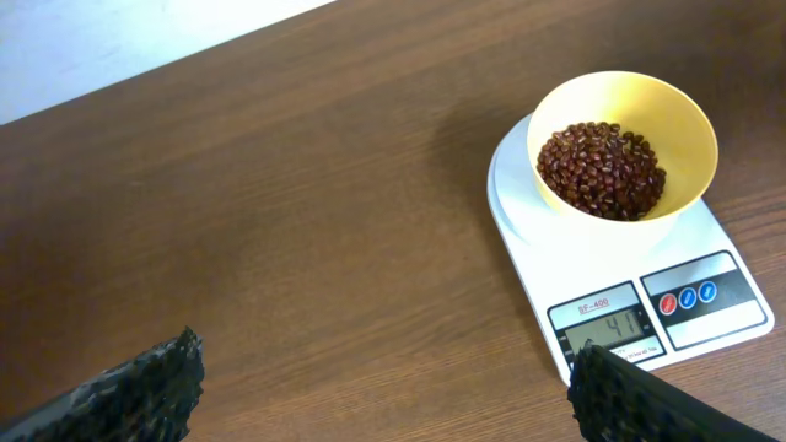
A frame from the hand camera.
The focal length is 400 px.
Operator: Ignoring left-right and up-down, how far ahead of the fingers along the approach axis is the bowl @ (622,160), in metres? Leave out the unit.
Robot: 0.223
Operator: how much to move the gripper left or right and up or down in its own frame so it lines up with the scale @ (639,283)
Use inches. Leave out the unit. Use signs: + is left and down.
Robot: [-7.2, 3.9]
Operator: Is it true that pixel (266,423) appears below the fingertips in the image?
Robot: yes
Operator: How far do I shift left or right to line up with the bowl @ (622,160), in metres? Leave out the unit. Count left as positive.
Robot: -0.175
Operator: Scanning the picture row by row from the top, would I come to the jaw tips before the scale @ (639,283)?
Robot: no
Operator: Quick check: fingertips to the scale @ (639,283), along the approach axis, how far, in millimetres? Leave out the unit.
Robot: 175
